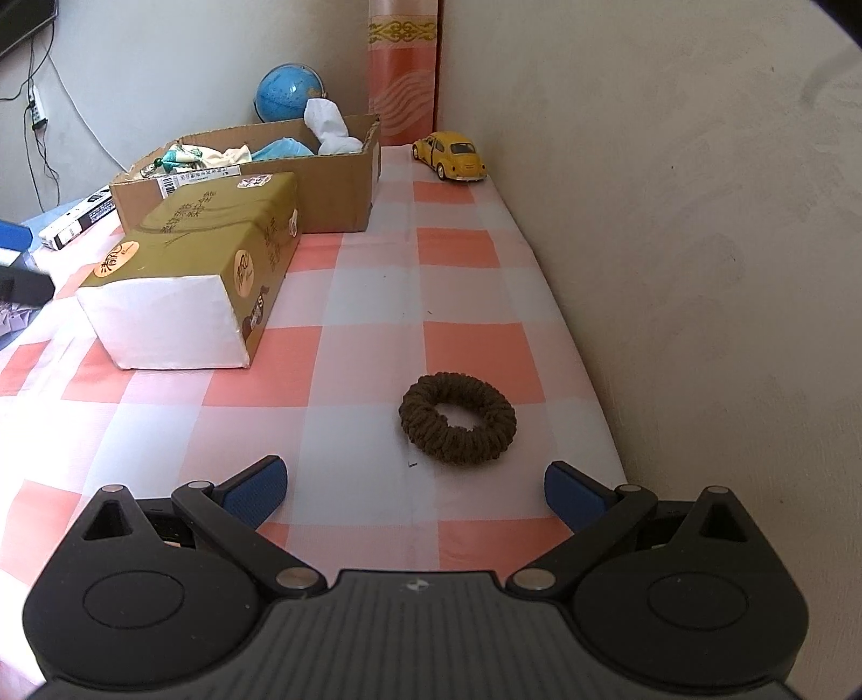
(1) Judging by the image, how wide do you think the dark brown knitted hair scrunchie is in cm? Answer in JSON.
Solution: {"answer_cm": 4.7}
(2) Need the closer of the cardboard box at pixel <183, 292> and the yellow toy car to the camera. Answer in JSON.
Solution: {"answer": "cardboard box"}
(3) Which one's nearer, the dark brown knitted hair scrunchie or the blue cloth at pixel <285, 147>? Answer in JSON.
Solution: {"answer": "dark brown knitted hair scrunchie"}
